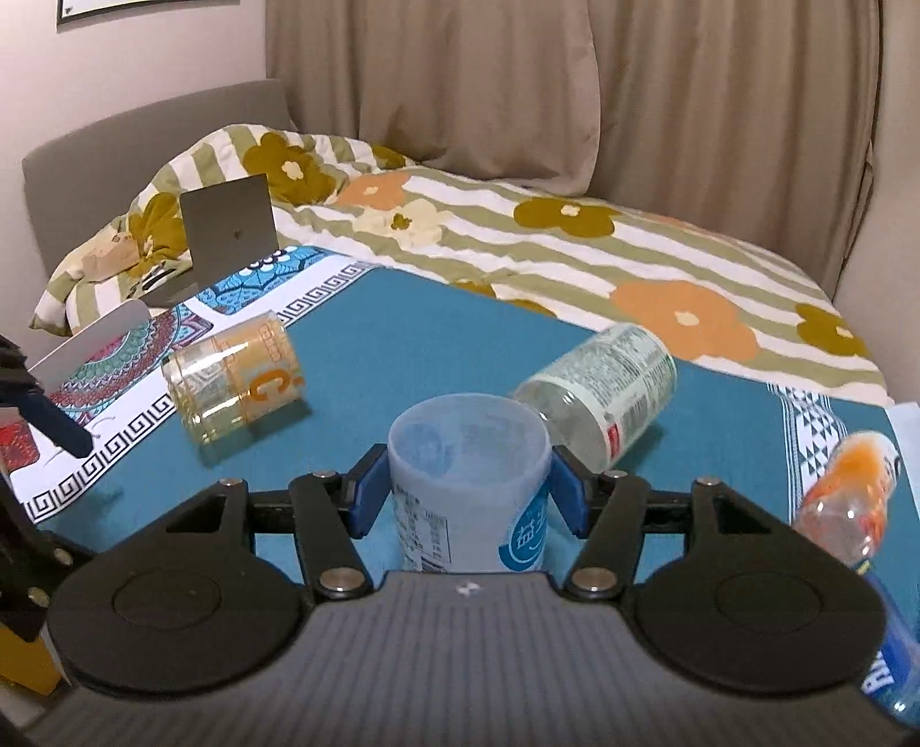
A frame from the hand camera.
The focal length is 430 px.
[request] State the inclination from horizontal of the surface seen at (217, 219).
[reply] 84°
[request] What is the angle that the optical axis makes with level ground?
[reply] 40°
